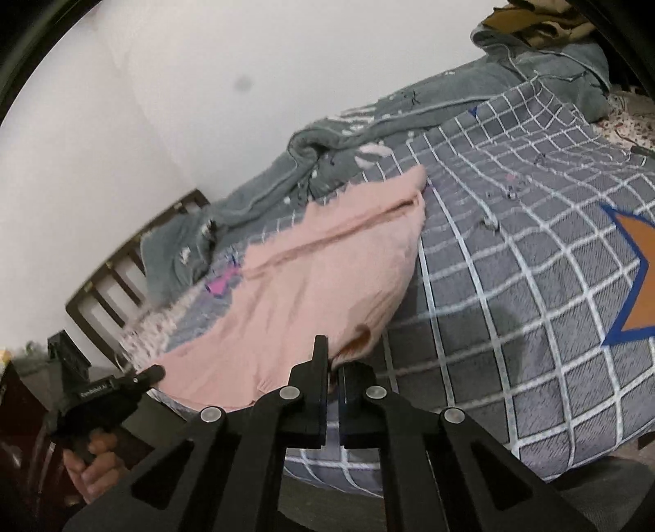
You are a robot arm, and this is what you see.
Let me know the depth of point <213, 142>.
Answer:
Point <213, 142> has a depth from the camera of 41.2 in.
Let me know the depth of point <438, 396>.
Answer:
Point <438, 396> has a depth from the camera of 6.1 in.
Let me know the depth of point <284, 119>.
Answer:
Point <284, 119> has a depth from the camera of 35.9 in.
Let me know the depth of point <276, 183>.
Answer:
Point <276, 183> has a depth from the camera of 27.0 in.
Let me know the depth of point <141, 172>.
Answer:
Point <141, 172> has a depth from the camera of 38.4 in.
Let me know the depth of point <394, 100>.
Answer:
Point <394, 100> has a depth from the camera of 22.2 in.
